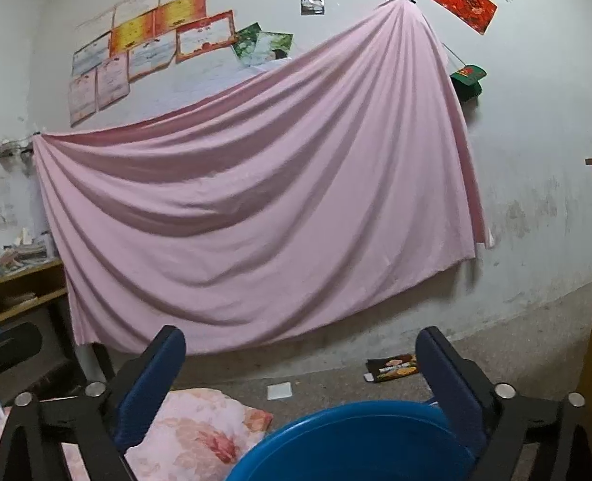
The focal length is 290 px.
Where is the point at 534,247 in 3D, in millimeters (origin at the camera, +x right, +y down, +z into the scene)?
(1077, 24, 1001)

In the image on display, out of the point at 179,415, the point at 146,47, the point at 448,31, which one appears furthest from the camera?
the point at 146,47

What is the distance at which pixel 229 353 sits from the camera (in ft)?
3.73

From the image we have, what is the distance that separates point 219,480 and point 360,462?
18.6cm

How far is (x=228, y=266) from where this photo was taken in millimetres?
1023

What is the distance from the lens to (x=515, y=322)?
1020mm

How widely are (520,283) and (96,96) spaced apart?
2.15 m

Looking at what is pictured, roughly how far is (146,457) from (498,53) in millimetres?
1675

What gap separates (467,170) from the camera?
2.956 ft

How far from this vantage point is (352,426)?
299mm

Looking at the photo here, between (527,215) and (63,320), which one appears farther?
(63,320)

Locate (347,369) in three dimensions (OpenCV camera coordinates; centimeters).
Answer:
(20.9, 52.6, 110.4)

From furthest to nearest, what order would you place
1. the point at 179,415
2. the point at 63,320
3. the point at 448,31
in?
the point at 63,320 → the point at 448,31 → the point at 179,415

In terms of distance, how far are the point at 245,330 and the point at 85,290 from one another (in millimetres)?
728

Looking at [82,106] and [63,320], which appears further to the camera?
[63,320]

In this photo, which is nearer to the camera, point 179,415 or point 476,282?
point 179,415

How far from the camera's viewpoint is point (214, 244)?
1030 millimetres

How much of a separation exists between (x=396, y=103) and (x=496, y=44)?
28.24 inches

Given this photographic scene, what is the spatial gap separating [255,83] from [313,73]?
0.21 meters

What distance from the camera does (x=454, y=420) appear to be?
70 millimetres

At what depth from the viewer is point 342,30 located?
3.116 feet

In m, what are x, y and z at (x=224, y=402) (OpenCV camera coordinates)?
(-0.096, 0.215, 0.339)

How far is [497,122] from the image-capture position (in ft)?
3.11
